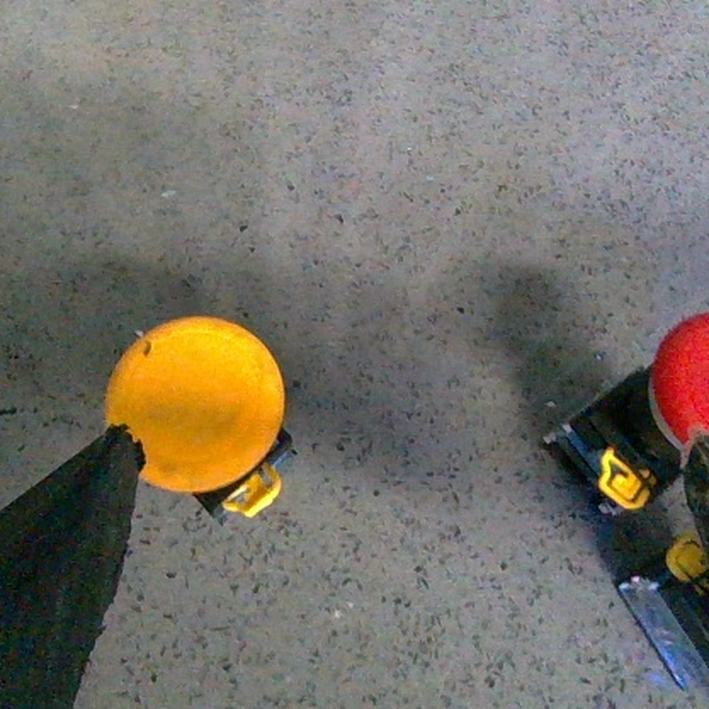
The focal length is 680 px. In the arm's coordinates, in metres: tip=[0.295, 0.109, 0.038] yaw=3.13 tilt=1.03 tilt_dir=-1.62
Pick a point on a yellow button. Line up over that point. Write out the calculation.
Yellow button: at (196, 405)
Going straight down, the gripper lands at: (340, 563)
Gap right in the image ≈ -0.036 m
Gap up in the image ≈ 0.018 m
Image right, in the arm's axes = (cos(yaw), sin(yaw)) = (cos(3.13), sin(3.13)) = (-1.000, 0.012)
Image up, in the arm's axes = (-sin(yaw), cos(yaw)) = (-0.012, -1.000)
Move = gap right × image right + gap up × image up = -0.036 × (-1.000, 0.012) + 0.018 × (-0.012, -1.000) = (0.036, -0.018) m
Target = tip + move = (0.295, 0.109) + (0.036, -0.018) = (0.331, 0.091) m
Distance to move = √(0.036² + (-0.018)²) = 0.040 m
Lined up before moving (within 0.02 m)? 0.040 ≥ 0.02, so no
